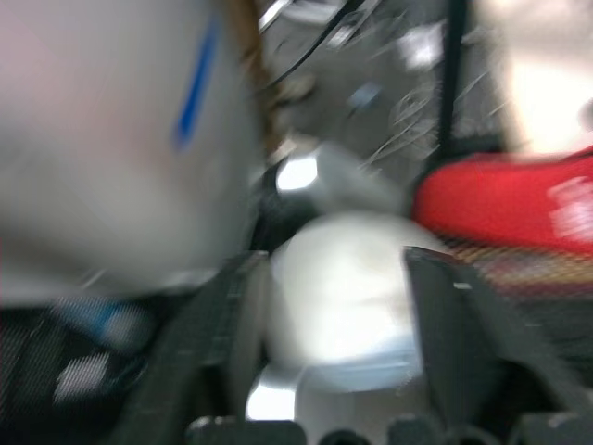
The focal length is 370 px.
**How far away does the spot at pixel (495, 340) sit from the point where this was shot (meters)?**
0.066 meters

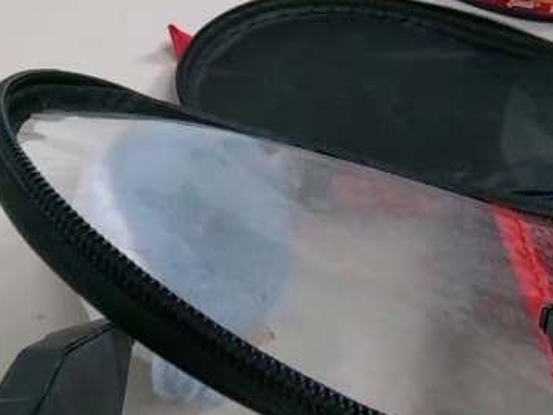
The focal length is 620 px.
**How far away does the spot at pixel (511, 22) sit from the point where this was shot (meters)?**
0.329 meters

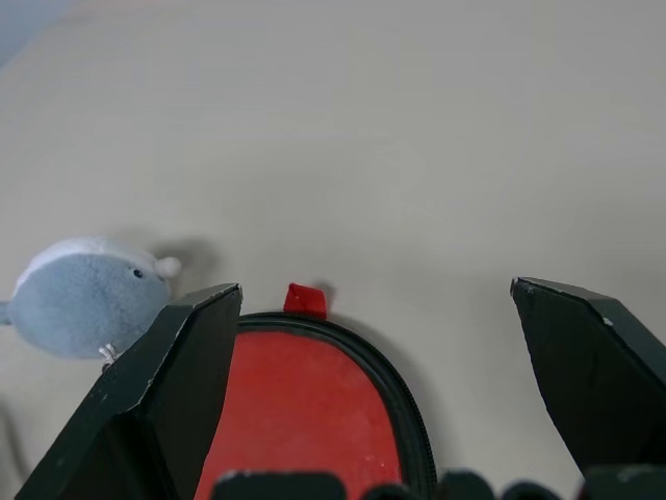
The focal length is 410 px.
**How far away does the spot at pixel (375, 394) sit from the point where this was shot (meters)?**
0.191 meters

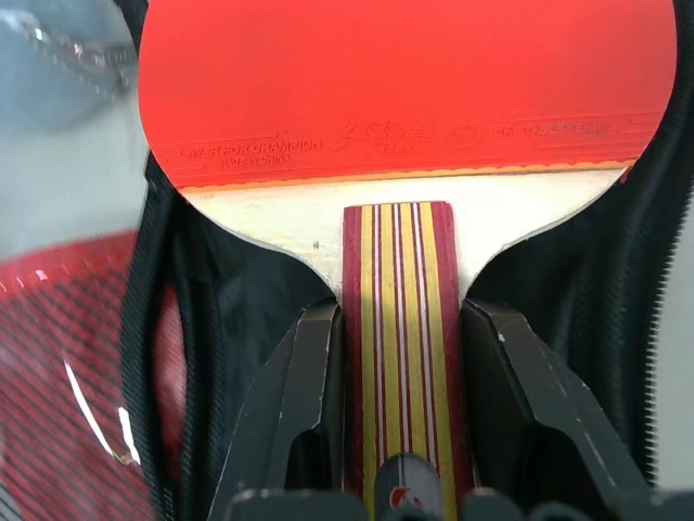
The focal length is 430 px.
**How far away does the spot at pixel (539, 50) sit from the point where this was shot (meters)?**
0.105 meters

